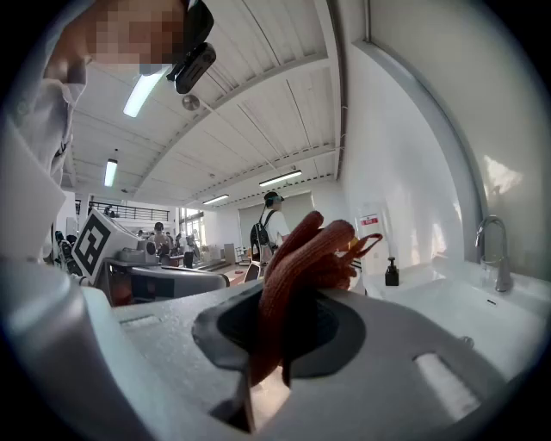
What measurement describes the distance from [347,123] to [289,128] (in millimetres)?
1048

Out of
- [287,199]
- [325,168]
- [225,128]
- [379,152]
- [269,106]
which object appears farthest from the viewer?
[287,199]

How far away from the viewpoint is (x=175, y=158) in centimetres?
227.0

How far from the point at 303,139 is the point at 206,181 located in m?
2.956

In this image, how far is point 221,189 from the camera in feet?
12.516

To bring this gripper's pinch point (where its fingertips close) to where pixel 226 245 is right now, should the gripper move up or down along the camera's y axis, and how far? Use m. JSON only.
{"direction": "down", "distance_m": 1.177}

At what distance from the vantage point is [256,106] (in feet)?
5.276

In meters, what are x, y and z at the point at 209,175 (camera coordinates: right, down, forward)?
(-1.870, -1.115, 3.291)

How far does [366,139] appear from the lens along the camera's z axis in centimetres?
132.3

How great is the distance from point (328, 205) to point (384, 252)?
3377 millimetres

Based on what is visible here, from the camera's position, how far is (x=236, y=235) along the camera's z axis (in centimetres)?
511.6

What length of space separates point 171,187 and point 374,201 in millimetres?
4973

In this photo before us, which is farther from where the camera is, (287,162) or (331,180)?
(331,180)

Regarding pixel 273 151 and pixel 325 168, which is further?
pixel 325 168

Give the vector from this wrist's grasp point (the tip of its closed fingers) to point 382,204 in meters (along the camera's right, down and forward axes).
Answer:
(1.286, -0.183, 1.208)

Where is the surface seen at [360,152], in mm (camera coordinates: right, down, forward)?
(1294, -970, 1700)

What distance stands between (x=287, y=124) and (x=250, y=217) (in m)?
3.741

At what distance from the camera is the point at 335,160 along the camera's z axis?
3.135m

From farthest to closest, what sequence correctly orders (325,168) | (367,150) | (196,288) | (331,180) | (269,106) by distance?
(331,180)
(325,168)
(269,106)
(367,150)
(196,288)

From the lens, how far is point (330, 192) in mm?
4464

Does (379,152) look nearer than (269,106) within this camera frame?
Yes

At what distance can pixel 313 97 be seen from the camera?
1.522m

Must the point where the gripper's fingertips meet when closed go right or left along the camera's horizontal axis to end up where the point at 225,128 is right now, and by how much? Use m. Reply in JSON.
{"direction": "left", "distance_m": 0.877}

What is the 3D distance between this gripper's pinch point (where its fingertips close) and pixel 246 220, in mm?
5198

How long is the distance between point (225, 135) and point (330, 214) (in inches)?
154.04

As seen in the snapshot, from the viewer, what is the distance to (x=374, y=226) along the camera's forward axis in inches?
51.92

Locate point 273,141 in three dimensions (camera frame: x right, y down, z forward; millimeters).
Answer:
(-75, -1533, 2488)
